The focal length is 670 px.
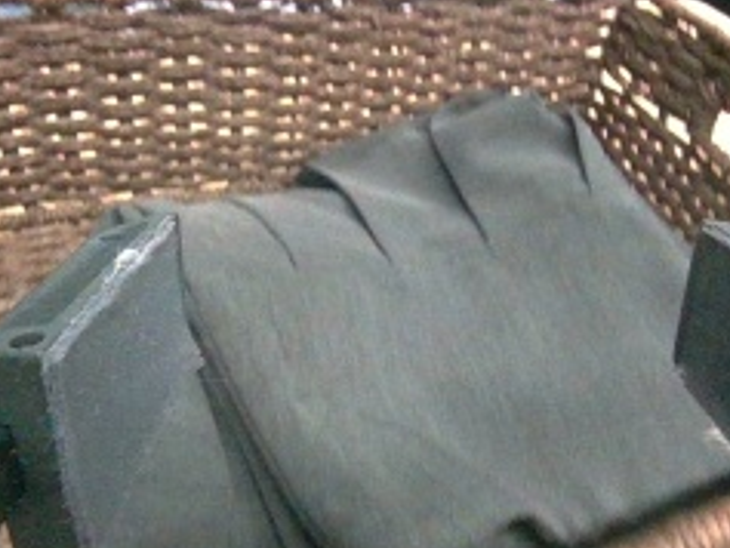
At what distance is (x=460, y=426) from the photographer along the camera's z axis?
229 mm

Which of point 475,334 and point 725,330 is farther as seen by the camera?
point 475,334

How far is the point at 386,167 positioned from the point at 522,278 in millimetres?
89

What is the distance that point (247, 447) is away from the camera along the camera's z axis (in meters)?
0.206

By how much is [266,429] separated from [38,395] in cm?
14.2

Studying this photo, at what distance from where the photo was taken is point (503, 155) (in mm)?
302

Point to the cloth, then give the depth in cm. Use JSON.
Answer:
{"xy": [445, 315], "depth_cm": 26.2}

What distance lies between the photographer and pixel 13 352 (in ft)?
0.214

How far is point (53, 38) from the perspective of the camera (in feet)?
0.870

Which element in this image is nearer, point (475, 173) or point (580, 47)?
point (475, 173)

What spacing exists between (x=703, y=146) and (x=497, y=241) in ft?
0.463

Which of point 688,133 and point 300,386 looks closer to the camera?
point 300,386

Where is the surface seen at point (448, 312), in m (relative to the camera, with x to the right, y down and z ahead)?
(0.033, 0.015, 0.263)

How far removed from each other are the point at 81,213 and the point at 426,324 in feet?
0.608

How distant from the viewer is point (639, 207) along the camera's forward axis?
0.929 feet

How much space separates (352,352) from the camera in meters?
0.235

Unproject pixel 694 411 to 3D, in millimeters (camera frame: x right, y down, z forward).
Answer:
(116, 48, 236)

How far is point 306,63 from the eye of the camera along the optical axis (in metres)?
0.319
